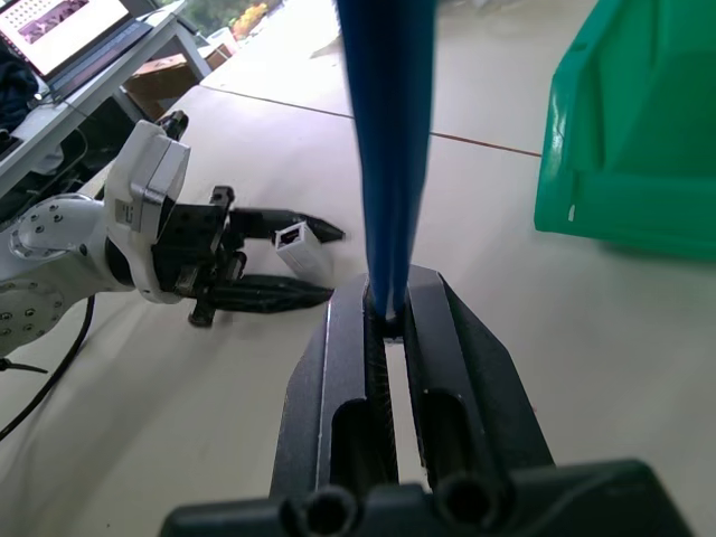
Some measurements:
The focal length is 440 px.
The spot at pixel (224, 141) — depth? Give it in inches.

~18.8 inches

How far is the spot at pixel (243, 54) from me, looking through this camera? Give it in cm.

~64.5 centimetres

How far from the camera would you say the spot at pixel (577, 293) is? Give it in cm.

~20.8 centimetres

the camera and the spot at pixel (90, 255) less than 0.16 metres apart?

nope

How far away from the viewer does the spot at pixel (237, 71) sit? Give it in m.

~0.613 metres

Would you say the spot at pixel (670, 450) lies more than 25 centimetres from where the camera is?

nope

